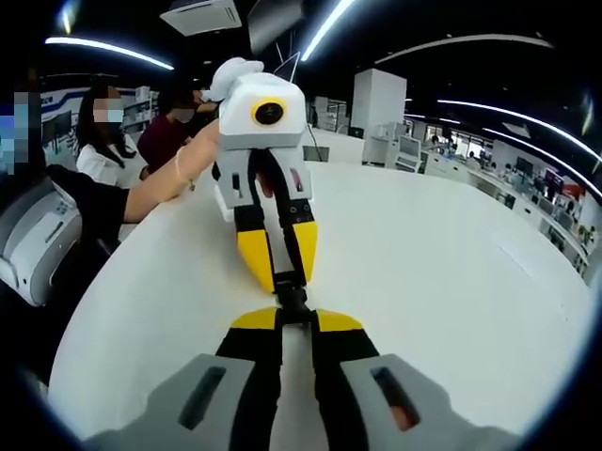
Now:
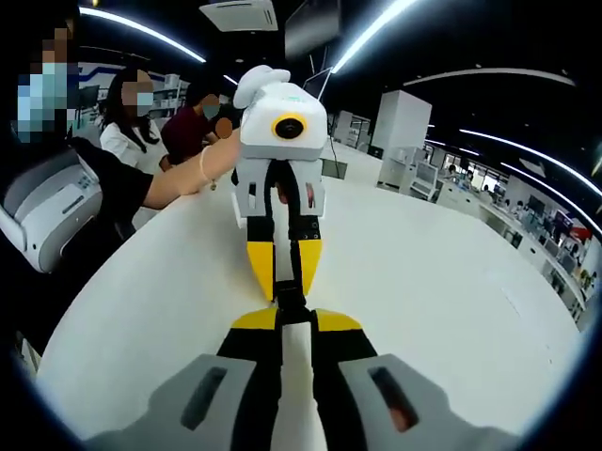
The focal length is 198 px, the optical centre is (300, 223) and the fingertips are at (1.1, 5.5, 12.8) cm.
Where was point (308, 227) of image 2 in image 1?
[300, 211]
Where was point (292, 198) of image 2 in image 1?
[277, 186]
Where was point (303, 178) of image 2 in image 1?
[286, 164]
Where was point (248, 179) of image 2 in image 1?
[231, 171]
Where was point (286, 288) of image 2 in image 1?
[284, 281]
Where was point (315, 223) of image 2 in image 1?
[306, 205]
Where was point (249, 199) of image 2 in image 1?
[233, 191]
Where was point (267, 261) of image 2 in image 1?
[262, 249]
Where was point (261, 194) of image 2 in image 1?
[245, 183]
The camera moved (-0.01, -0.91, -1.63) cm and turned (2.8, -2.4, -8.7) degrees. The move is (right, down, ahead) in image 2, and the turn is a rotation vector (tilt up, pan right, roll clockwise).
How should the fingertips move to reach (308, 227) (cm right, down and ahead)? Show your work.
In image 1: (300, 211)
Lens distortion: small
With the camera's turn undone = (300, 211) rotated by (-2.8, 2.4, 8.7) degrees = (309, 221)
Disparity in y = 221 − 227 = -6 px, too small to triangulate
Depth by eye ≈ 16.6 cm
Right of the camera = (x − centre x) × depth / focal length = (308 − 300) × 16.6 / 198 = 0.7 cm
Down from the camera = (y − centre y) × depth / focal length = (227 − 223) × 16.6 / 198 = 0.3 cm
From the fingertips = (right, down, depth) − fingertips = (0.7, 0.3, 16.6) − (1.1, 5.5, 12.8) = (-0.4, -5.2, 3.8) cm
Between the fingers? no
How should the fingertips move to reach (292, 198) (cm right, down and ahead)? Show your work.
In image 1: (277, 186)
Lens distortion: too large to triangulate
Depth by eye ≈ 17.8 cm
Right of the camera = (x − centre x) × depth / focal length = (292 − 300) × 17.8 / 198 = -0.7 cm
Down from the camera = (y − centre y) × depth / focal length = (198 − 223) × 17.8 / 198 = -2.2 cm
From the fingertips = (right, down, depth) − fingertips = (-0.7, -2.2, 17.8) − (1.1, 5.5, 12.8) = (-1.8, -7.7, 5.0) cm
Between the fingers? no
